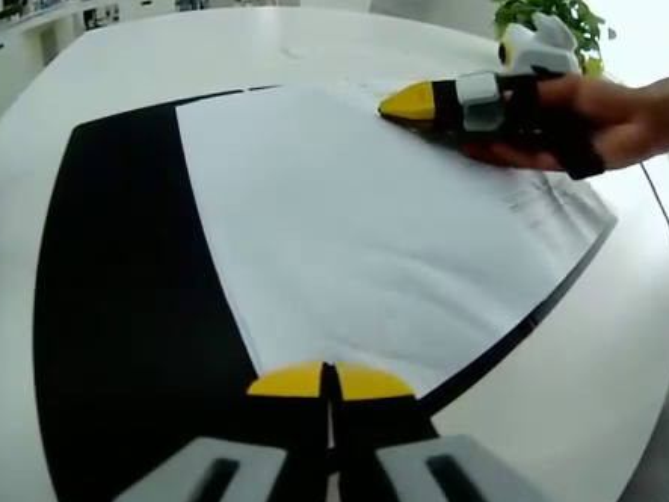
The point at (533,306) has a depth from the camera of 15.8 centimeters.
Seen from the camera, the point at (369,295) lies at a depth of 15.2 centimeters.
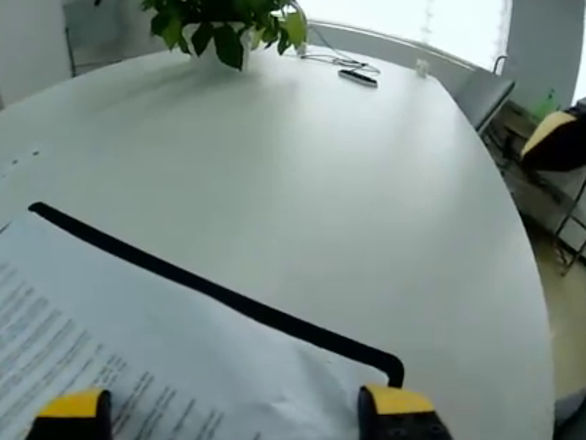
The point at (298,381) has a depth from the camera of 11.6 centimeters.
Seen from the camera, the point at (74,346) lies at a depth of 10.9 centimeters.
